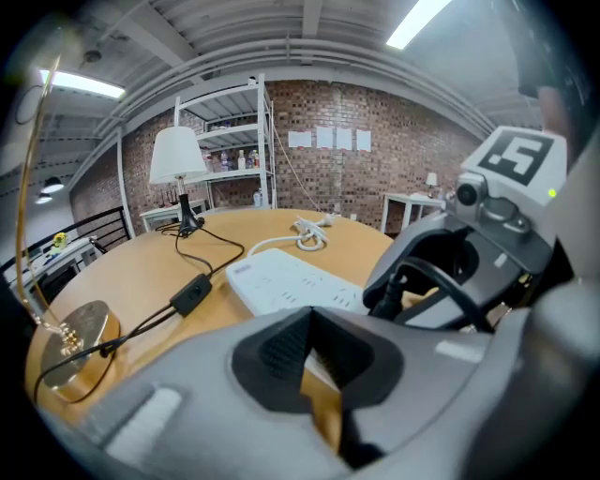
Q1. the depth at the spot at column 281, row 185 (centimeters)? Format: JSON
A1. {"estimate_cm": 171.8}

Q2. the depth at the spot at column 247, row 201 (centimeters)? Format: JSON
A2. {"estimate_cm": 172.9}

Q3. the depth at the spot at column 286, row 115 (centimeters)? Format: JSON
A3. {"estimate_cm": 136.9}

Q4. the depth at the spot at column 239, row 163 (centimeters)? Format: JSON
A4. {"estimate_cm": 115.9}

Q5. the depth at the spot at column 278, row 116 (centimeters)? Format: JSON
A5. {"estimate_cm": 136.7}

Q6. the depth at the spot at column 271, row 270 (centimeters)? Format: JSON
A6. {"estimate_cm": 16.7}

